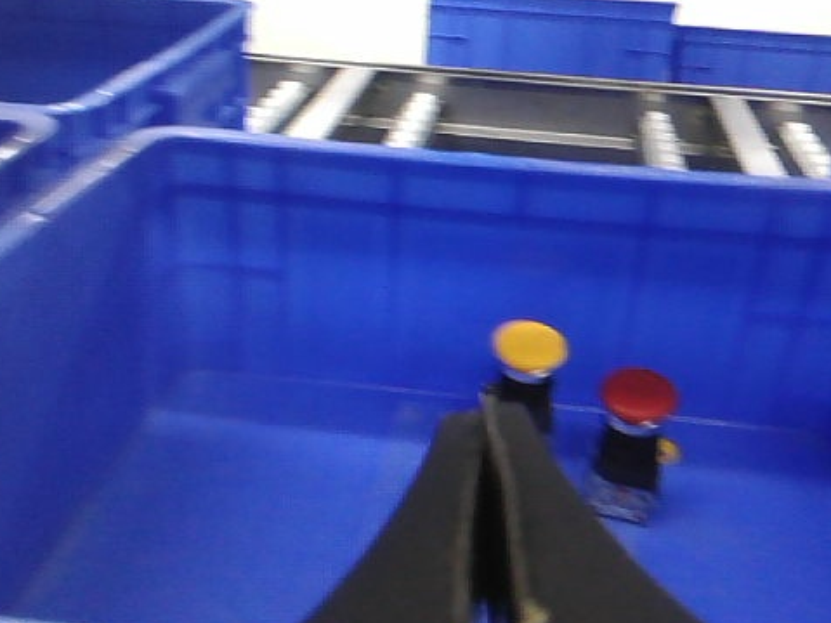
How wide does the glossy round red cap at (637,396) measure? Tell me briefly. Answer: Somewhere near 35 mm.
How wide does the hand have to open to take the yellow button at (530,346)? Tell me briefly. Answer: It measures about 36 mm.
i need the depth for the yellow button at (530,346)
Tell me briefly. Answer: I'd estimate 418 mm.
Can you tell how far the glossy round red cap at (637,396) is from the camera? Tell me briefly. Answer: It's about 388 mm away.
